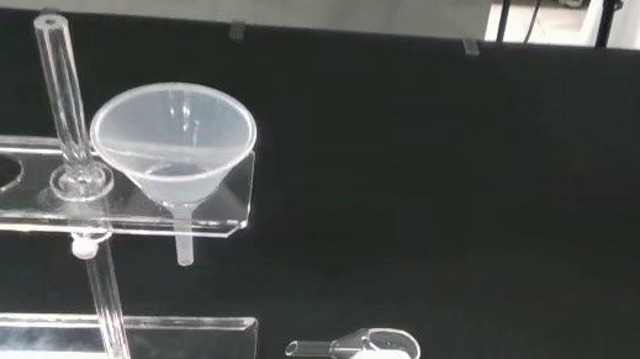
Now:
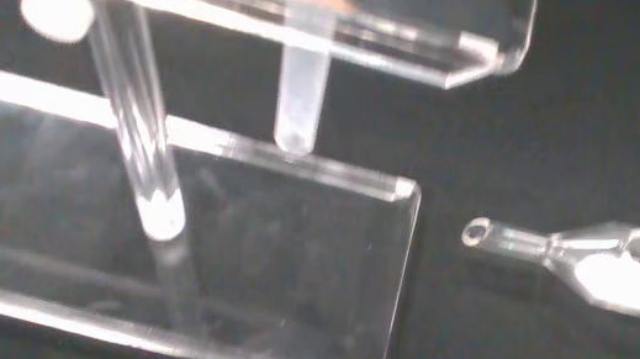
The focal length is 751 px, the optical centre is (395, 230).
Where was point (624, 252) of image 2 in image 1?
[369, 342]
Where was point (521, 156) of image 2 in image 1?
[315, 309]
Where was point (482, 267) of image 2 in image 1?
out of view
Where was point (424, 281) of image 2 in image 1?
out of view
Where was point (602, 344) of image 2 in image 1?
out of view
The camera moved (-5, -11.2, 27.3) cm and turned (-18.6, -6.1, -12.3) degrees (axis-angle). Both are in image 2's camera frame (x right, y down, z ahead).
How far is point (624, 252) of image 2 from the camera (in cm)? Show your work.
In image 1: (369, 342)
Lens distortion: small
Corrected for the turn = (369, 342) rotated by (18.6, 6.1, 12.3) degrees = (452, 98)
Disparity in x = 452 - 624 = -172 px
Pixels from centre = 452 - 395 = 57 px
Depth = (focal length * move right - pixels from centre * move ahead) / disparity = (751 * (-5) - 57 * 27.3) / (-172) = (-3755 - 1556.1) / (-172) = -5311.1 / (-172) = 30.9 cm
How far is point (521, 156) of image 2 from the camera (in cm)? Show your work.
In image 1: (315, 309)
Lens distortion: small
Corrected for the turn = (315, 309) rotated by (18.6, 6.1, 12.3) degrees = (406, 53)
Disparity in x = 406 - 521 = -115 px
Pixels from centre = 406 - 395 = 11 px
Depth = (focal length * move right - pixels from centre * move ahead) / disparity = (751 * (-5) - 11 * 27.3) / (-115) = (-3755 - 300.3) / (-115) = -4055.3 / (-115) = 35.3 cm
